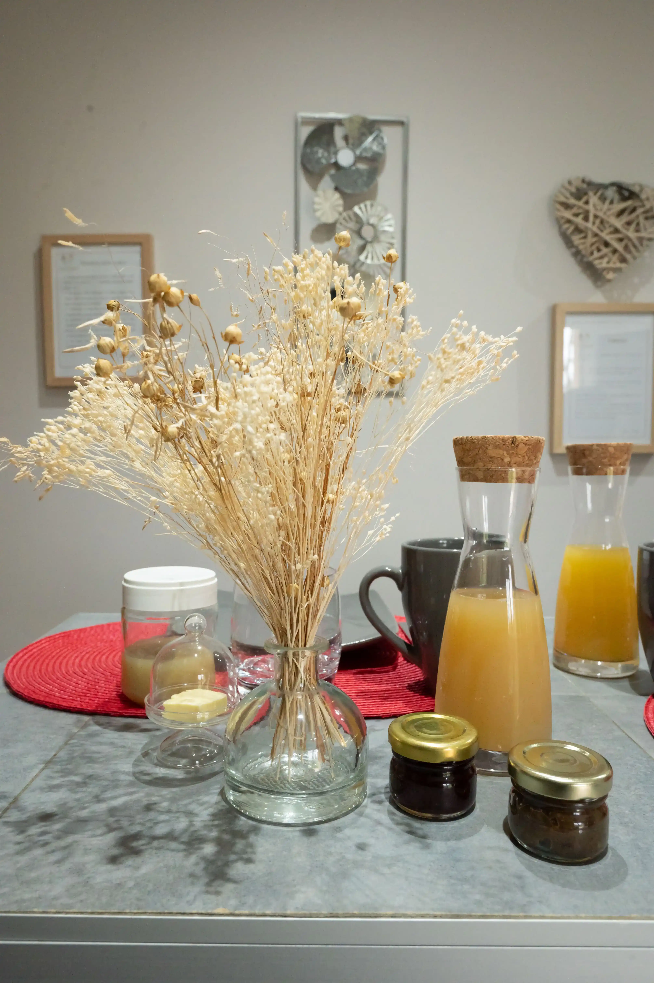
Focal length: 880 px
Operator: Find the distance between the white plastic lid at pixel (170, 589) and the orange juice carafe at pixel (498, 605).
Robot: roughly 212 mm
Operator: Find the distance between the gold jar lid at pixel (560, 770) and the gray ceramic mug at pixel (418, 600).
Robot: roughly 179 mm
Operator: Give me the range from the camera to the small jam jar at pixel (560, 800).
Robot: roughly 381 mm
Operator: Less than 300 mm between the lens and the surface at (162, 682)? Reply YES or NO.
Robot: NO
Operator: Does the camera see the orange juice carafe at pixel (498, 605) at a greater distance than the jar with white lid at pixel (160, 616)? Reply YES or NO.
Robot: NO
